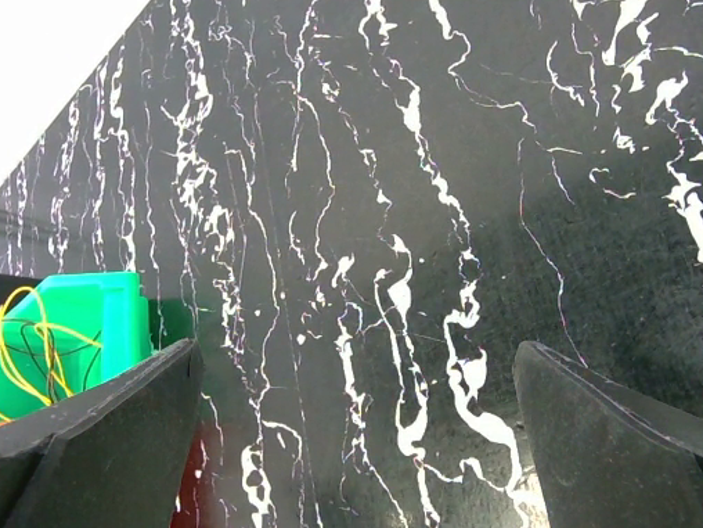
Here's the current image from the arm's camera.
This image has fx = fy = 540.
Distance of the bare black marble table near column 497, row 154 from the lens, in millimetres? 280
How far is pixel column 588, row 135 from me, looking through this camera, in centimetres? 25.0
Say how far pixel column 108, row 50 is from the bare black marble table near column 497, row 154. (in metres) 0.563
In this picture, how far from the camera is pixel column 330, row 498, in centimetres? 30.5
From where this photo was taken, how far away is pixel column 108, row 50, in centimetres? 65.9
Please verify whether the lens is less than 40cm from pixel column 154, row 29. no
